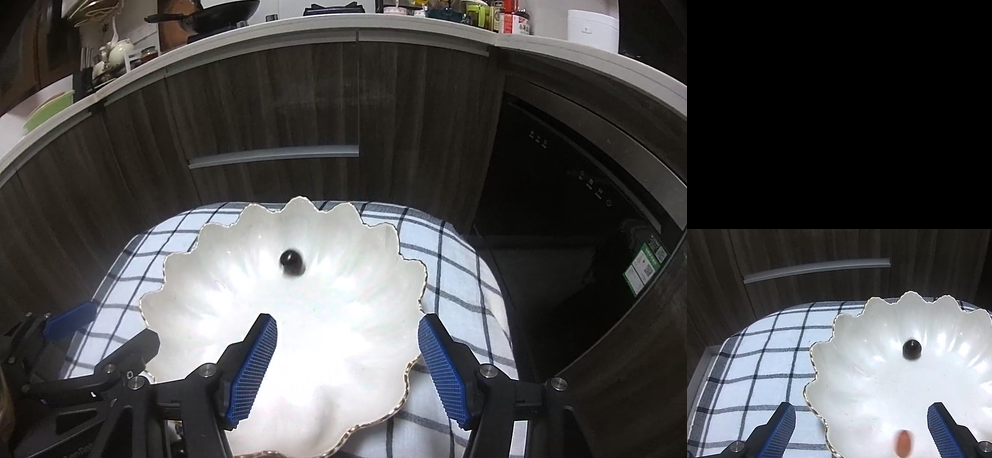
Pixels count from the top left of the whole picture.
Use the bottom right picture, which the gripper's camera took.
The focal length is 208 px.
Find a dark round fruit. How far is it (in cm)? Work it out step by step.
Position in the image: (911, 349)
Endpoints: (912, 339), (912, 360)
Span in the image = 360 - 339 = 21 px
Physical span ~ 3.0 cm
Distance = focal length * physical span / span in the image = 208 * 3.0 / 21 = 29.7 cm
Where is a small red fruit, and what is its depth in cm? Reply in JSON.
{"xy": [902, 443], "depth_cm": 20.9}
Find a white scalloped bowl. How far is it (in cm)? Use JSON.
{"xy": [982, 363], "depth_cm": 26.6}
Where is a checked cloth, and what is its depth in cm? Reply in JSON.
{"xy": [755, 377], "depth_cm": 28.2}
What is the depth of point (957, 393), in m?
0.251
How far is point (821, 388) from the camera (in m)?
0.217
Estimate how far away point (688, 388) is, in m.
0.718
